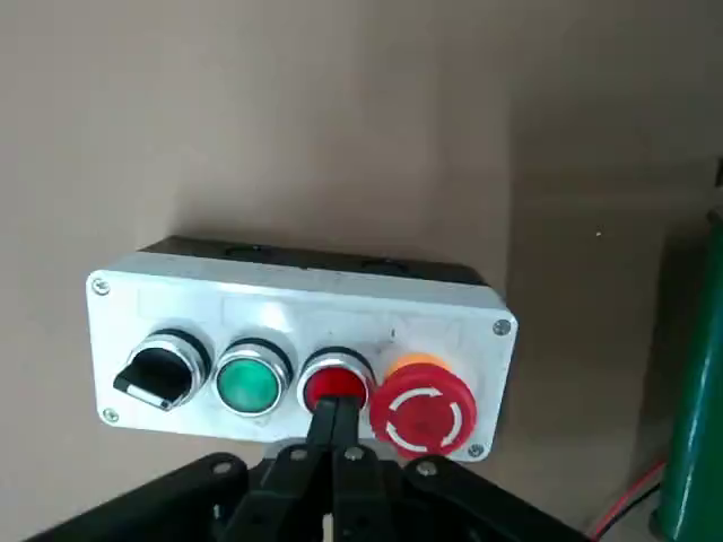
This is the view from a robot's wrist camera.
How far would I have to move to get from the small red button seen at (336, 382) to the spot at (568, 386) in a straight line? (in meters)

0.156 m

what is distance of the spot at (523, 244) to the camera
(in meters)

0.228 m

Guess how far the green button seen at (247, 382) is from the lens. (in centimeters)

16.5 cm

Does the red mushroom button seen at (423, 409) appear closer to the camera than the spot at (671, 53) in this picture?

Yes

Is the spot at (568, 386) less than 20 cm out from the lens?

No

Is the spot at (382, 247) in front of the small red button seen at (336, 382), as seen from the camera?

No

